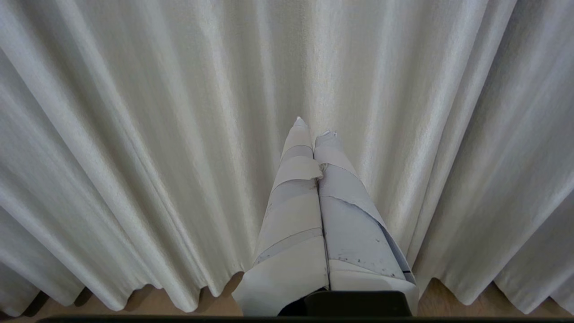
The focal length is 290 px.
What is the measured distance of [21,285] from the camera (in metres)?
1.203

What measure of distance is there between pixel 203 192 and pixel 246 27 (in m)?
0.480

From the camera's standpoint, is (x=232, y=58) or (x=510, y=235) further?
(x=510, y=235)

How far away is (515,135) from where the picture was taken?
0.603 meters

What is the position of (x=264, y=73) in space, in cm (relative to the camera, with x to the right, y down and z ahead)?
(-4.7, -17.4, 55.3)

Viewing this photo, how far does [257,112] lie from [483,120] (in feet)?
1.385

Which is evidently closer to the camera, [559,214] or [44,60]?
[44,60]

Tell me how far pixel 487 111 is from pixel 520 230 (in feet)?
1.214

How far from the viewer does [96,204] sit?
80.7cm

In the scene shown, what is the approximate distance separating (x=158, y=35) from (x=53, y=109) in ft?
0.753

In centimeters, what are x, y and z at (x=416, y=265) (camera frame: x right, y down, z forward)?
(40.1, 31.6, 90.5)

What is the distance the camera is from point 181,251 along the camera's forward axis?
904 mm

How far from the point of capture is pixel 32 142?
26.81 inches

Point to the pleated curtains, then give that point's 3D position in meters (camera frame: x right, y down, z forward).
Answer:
(134, 134), at (-0.316, -0.062, 0.591)

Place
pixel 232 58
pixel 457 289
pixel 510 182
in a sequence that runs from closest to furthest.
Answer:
1. pixel 232 58
2. pixel 510 182
3. pixel 457 289

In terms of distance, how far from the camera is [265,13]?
480 mm

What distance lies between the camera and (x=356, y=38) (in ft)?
1.526

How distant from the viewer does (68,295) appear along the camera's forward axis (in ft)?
3.961
